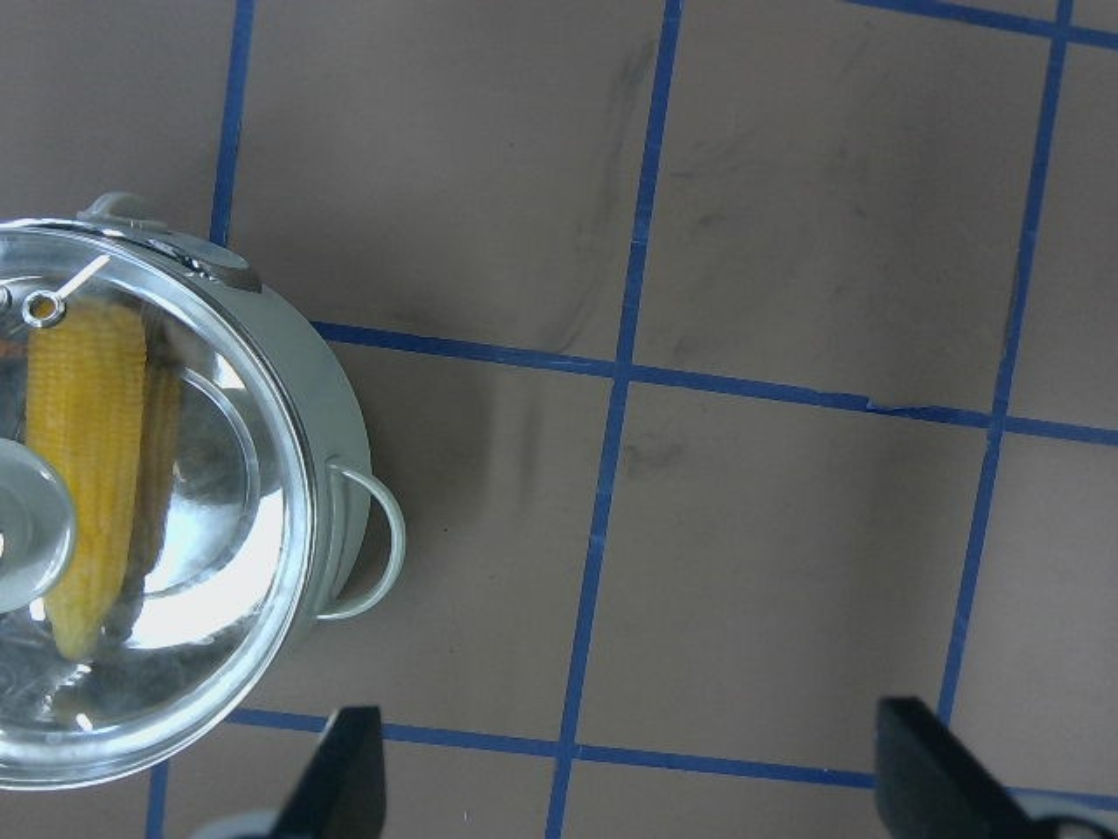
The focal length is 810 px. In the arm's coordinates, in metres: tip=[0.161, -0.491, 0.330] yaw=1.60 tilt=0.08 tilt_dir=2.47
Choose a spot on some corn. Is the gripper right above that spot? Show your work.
Corn: pixel (88, 457)
Spot straight below the gripper: (557, 500)
Error right in the picture ~ -0.224 m
Error up in the picture ~ 0.038 m
Picture right, in the arm's axes = (cos(yaw), sin(yaw)) = (cos(1.60), sin(1.60)) = (-0.029, 1.000)
Picture up, in the arm's axes = (-sin(yaw), cos(yaw)) = (-1.000, -0.029)
Move = error right * picture right + error up * picture up = -0.224 * (-0.029, 1.000) + 0.038 * (-1.000, -0.029) = (-0.032, -0.225) m
Goal = tip + move = (0.161, -0.491) + (-0.032, -0.225) = (0.129, -0.716) m
Length of the move = sqrt((-0.032)**2 + (-0.225)**2) = 0.227 m
Lined up (within 0.02 m)? 0.227 >= 0.02, so no
